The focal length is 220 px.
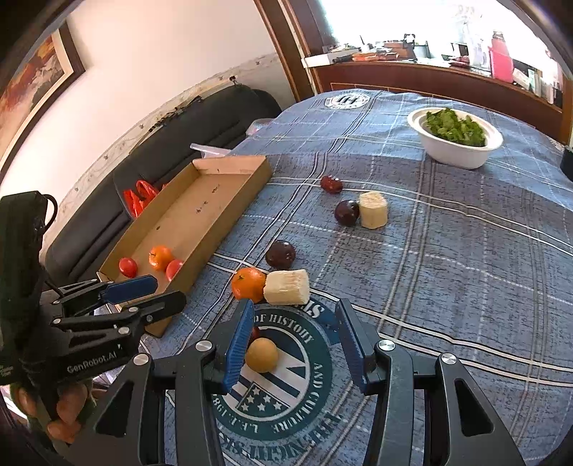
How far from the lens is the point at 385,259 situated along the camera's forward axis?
191 millimetres

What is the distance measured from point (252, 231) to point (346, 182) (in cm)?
13.8

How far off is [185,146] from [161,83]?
53.3 centimetres

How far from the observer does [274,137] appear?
0.453m

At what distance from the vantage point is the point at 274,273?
7.44 inches

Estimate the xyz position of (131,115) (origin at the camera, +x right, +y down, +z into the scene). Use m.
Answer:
(-0.979, -0.799, 0.893)

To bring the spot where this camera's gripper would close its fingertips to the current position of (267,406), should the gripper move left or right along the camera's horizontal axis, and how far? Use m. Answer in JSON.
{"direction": "left", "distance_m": 0.020}

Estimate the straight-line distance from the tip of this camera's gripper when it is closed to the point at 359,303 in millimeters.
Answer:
73

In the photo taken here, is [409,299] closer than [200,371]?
No

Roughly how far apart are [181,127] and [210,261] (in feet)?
3.615

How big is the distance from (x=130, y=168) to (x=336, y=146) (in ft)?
3.673

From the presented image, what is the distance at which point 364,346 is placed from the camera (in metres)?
0.075

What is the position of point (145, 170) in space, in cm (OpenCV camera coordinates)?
(-77.8, -40.3, 93.0)

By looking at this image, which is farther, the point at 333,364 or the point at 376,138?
the point at 376,138

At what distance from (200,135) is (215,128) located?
94 mm

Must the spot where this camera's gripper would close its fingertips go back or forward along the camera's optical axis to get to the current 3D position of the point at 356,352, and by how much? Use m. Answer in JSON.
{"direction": "back", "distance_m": 0.054}

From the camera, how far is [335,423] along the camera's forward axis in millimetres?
119

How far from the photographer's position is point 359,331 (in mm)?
86

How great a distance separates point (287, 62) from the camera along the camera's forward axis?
3.389 ft

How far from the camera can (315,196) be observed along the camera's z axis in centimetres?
28.0

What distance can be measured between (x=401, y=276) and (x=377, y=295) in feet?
0.093

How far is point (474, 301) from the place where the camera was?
134 mm

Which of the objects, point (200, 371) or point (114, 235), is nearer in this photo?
point (200, 371)

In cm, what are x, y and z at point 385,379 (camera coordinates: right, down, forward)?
(3.2, 4.5, 6.1)

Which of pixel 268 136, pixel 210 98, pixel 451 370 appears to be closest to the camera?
pixel 451 370

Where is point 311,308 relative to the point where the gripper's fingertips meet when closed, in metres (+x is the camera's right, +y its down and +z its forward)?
(0.016, 0.017, 0.057)

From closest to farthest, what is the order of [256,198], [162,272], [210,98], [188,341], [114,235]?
[188,341] → [162,272] → [256,198] → [114,235] → [210,98]
